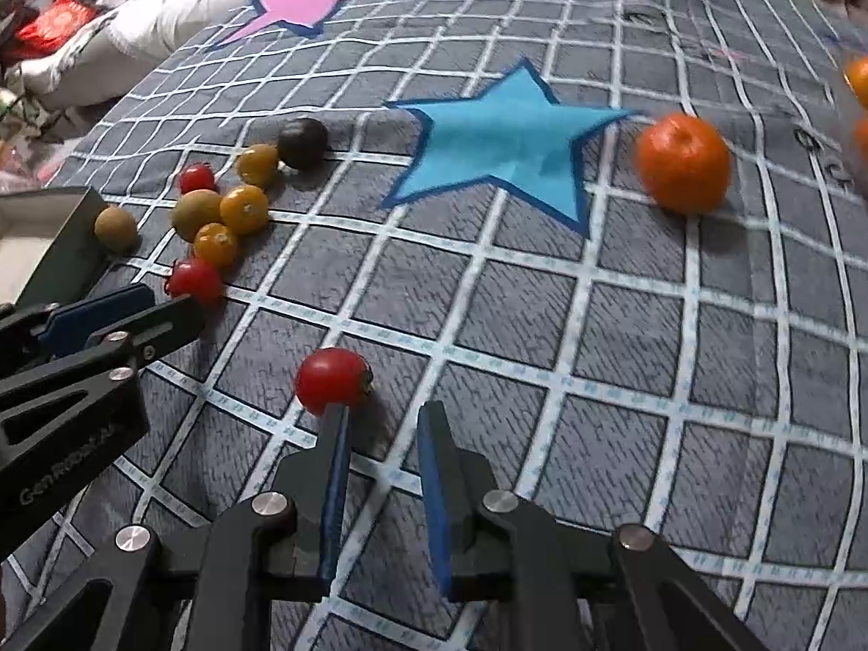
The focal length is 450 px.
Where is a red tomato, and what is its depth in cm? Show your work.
Position in the image: (332, 373)
Opposite edges: (294, 389), (369, 368)
Apparent size = √((369 - 294)² + (389 - 368)²) = 78 px
Actual size ≈ 2.4 cm
Distance = focal length · actual size / apparent size = 450 · 2.4 / 78 = 13.8 cm
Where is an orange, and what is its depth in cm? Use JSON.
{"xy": [683, 158], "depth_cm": 12.7}
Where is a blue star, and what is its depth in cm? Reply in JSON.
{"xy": [511, 135], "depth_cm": 18.3}
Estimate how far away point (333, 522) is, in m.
0.077
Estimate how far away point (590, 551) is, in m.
0.067
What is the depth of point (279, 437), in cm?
14.3
